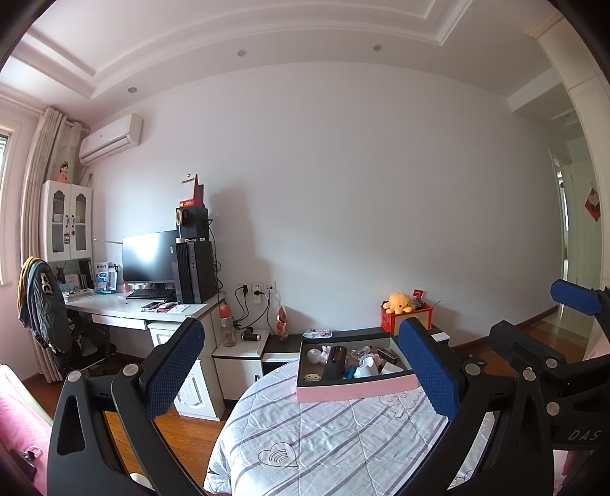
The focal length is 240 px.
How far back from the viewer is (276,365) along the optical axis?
1.235 metres

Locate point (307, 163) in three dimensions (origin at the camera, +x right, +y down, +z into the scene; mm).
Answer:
(53, -612, 1567)

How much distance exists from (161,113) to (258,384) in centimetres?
220.7

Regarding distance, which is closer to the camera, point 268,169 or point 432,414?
point 432,414

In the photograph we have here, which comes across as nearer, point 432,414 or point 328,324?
point 432,414

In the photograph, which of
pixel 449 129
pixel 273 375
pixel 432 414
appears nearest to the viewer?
pixel 432 414

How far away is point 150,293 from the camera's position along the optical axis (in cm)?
142.4

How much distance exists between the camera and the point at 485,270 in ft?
5.082

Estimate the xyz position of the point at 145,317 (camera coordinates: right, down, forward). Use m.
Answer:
(-0.848, 0.364, 1.056)

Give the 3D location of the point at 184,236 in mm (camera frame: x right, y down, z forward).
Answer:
(-694, -87, 1297)

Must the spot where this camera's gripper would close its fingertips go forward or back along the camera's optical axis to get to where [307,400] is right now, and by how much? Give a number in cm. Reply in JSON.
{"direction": "forward", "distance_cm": 31.4}

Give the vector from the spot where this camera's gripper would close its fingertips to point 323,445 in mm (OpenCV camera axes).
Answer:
(42, 305, 176)

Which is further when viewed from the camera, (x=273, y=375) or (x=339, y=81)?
(x=339, y=81)

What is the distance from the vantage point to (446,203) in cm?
154.9

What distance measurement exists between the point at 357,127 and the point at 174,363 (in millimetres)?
1830

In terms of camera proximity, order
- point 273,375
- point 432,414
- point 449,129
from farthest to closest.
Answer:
point 449,129 > point 273,375 > point 432,414

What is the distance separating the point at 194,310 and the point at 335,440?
102.9cm

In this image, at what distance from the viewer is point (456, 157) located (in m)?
1.536

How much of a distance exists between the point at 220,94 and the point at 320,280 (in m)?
1.700

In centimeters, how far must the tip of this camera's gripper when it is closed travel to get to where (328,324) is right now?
154.9

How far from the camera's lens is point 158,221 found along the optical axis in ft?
5.255

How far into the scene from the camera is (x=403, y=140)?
1546 millimetres

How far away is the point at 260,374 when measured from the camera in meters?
1.216

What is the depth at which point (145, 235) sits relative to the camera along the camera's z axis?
56.63 inches

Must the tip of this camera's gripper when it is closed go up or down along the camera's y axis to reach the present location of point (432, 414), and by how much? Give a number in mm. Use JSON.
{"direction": "down", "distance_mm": 288}

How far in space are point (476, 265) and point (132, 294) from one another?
2.749 m

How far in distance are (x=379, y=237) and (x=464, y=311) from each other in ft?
3.352
